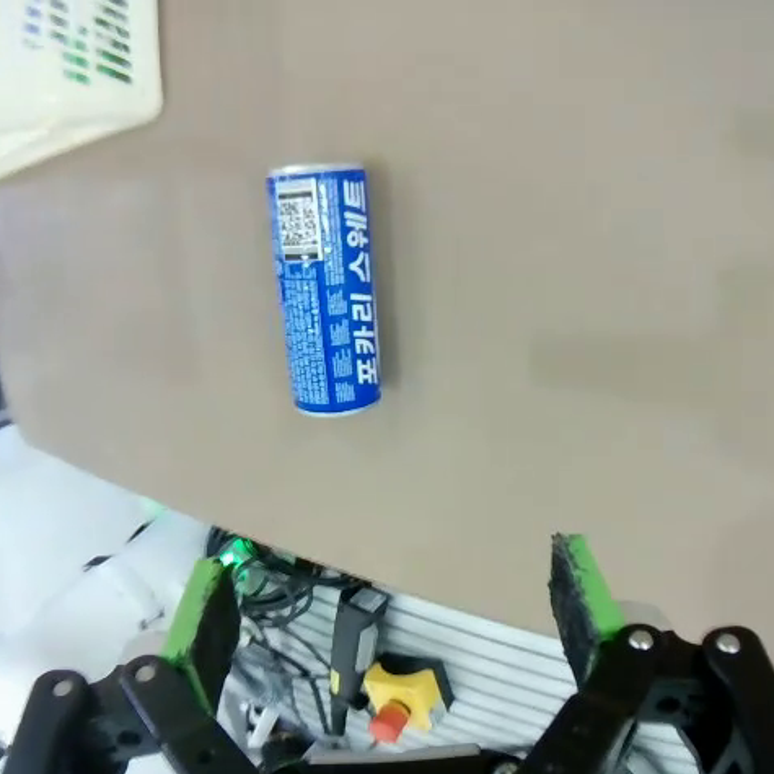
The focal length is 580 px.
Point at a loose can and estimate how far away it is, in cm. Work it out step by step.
Position in the image: (325, 287)
Edge pixels: (315, 166), (336, 416)
Apparent size = √((336 - 315)² + (416 - 166)²) = 251 px
True size ≈ 13.8 cm
Depth = focal length × true size / apparent size = 580 × 13.8 / 251 = 31.9 cm
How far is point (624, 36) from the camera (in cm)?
22.3
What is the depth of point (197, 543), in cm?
68.8
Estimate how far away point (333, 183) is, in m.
0.29
